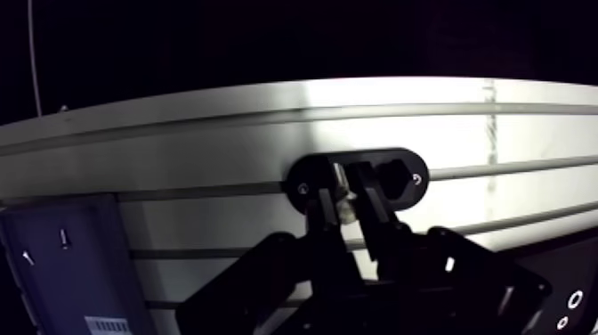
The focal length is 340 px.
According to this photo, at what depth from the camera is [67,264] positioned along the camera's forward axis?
0.254 m

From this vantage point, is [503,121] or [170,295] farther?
[170,295]

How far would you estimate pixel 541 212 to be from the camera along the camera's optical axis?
10.07 inches

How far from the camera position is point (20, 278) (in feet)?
0.788

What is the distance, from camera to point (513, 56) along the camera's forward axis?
0.735 ft

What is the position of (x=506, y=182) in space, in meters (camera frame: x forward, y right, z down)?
(0.244, 0.186, 0.009)

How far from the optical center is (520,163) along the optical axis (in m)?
0.244

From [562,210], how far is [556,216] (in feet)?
0.037

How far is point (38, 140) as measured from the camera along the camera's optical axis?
9.45 inches

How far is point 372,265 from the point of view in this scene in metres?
0.258

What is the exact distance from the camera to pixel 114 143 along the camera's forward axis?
0.240 m

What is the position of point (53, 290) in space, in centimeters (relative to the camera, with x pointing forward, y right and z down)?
(25.9, -22.4, 11.5)

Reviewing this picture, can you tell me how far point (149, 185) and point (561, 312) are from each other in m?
0.445

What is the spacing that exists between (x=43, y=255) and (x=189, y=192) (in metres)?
0.165

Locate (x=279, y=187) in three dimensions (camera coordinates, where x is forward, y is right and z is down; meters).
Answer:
(0.249, -0.004, 0.012)

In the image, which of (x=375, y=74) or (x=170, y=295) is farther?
(x=170, y=295)

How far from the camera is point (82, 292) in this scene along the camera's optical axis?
26.0 centimetres

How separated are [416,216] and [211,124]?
169 mm

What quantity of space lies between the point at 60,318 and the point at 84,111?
20.8cm

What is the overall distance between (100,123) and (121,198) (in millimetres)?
62
